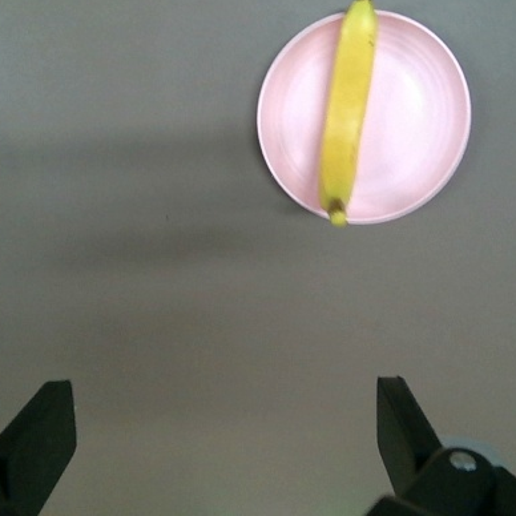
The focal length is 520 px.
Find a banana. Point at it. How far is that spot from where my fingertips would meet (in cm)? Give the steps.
Where the fingertips would meet: at (226, 386), depth ≈ 16.4 cm
Banana: at (347, 103), depth ≈ 46.0 cm
Forward = object depth - fingertip depth = 46.0 - 16.4 = 29.6 cm
Right of the fingertips ≈ 8.9 cm
Down from the fingertips ≈ -14.6 cm
Distance = sqrt(forward^2 + right^2 + down^2) = sqrt(29.6^2 + 8.9^2 + (-14.6)^2) = 34.2 cm
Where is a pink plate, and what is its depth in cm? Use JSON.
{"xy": [416, 117], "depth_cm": 48.6}
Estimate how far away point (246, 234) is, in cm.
53.1
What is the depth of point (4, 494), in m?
0.104
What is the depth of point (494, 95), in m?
0.485
